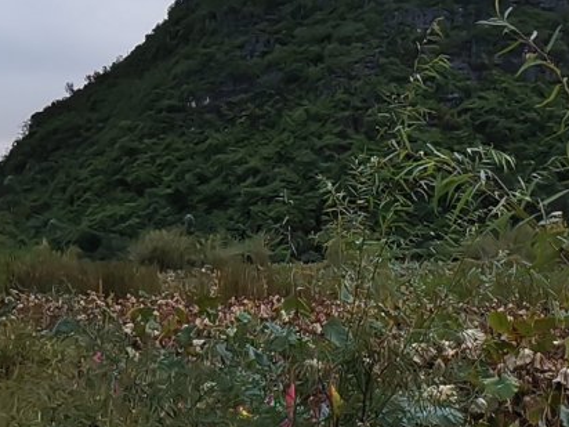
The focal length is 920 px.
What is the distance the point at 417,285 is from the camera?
9.23ft

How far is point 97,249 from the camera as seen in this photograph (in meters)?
20.5

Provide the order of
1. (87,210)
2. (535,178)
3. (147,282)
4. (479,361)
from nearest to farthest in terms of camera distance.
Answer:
(535,178), (479,361), (147,282), (87,210)

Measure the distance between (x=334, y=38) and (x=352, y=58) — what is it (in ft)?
9.93

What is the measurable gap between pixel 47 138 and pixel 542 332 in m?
42.3

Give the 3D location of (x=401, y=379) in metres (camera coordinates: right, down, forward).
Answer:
(0.35, 0.50, 2.74)

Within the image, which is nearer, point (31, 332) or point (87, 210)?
point (31, 332)

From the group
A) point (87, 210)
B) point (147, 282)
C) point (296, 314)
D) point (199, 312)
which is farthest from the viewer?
point (87, 210)

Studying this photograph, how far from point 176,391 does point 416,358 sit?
2.92 ft

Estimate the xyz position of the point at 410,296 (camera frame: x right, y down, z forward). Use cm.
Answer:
(41, 27, 296)

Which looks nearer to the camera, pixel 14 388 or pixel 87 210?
pixel 14 388

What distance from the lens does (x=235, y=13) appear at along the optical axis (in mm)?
47156

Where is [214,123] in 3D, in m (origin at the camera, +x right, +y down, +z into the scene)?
(-2.79, -3.63, 37.49)

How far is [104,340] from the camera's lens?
4.13m

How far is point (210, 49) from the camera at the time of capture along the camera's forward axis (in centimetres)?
4421

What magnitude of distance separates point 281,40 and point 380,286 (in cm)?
4107

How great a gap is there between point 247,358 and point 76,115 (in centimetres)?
4400

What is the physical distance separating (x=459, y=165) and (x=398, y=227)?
4.39 feet

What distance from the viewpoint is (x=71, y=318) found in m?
5.03

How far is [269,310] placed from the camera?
5362 mm

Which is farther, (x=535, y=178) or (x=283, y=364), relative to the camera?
(x=283, y=364)

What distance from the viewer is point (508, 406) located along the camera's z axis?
3045 millimetres

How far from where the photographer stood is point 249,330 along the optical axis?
3.86 m
